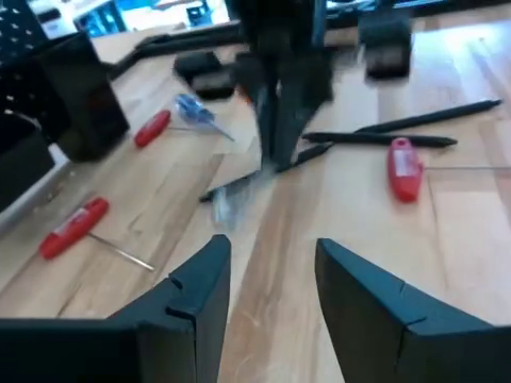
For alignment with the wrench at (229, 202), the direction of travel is left.
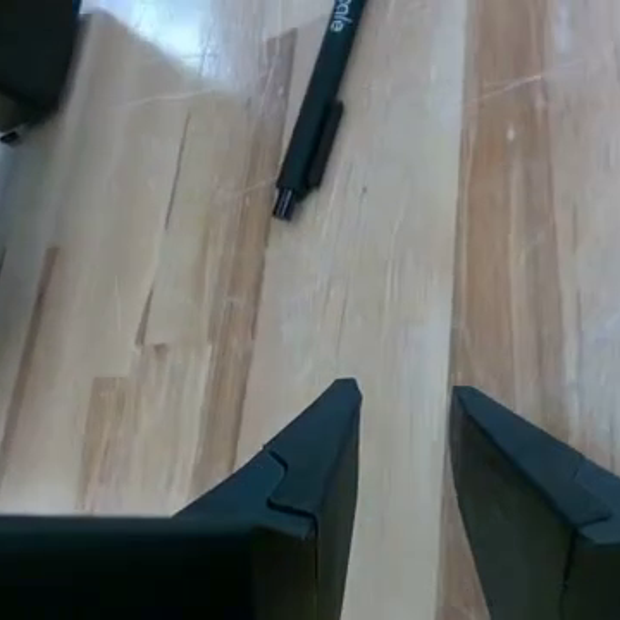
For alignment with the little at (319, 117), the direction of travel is left.
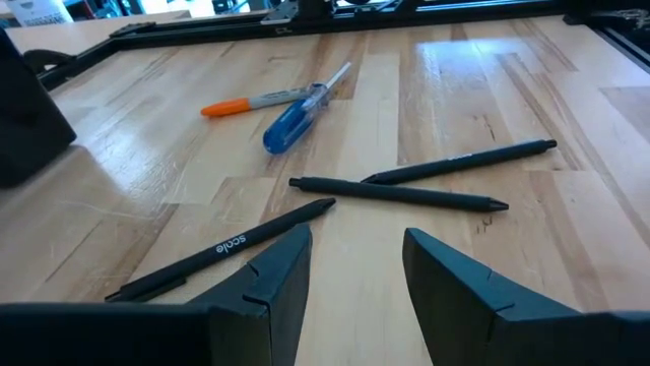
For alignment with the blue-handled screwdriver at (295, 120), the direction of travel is left.
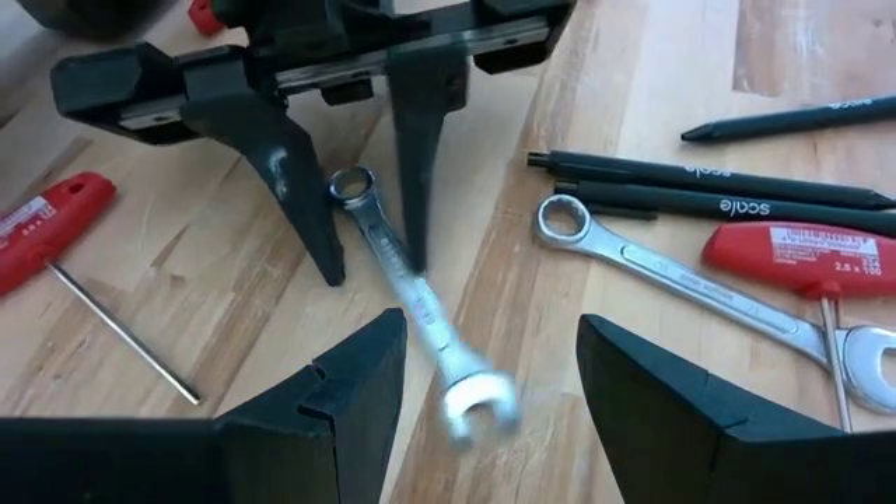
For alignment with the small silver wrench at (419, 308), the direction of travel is left.
